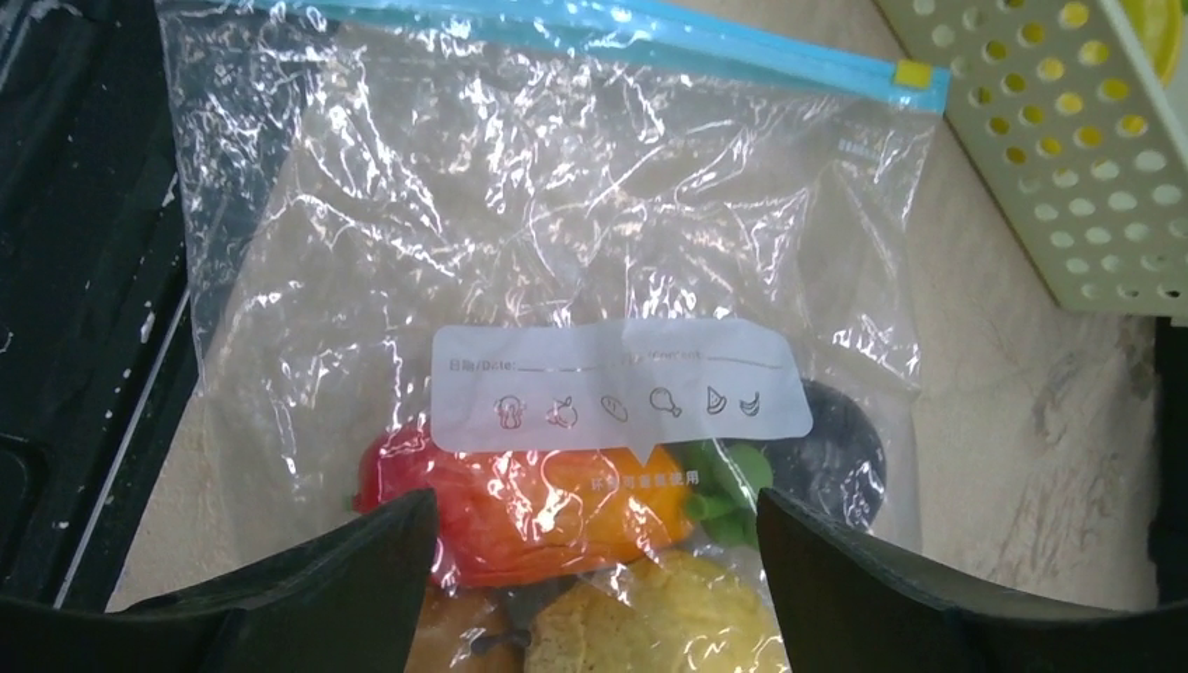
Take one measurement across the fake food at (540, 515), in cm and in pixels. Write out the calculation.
Physical size ≈ 10.1 cm
Edge pixels: (355, 499), (690, 529)
Size in pixels = sqrt((690 - 355)^2 + (529 - 499)^2) = 336 px
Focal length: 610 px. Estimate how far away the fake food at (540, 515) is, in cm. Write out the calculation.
Depth = focal length * physical size / size in pixels = 610 * 10.1 / 336 = 18.3 cm
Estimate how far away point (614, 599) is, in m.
0.19
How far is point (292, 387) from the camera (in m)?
0.21
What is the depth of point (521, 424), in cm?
18.1
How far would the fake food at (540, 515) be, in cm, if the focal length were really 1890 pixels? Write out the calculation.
Depth = focal length * physical size / size in pixels = 1890 * 10.1 / 336 = 56.8 cm
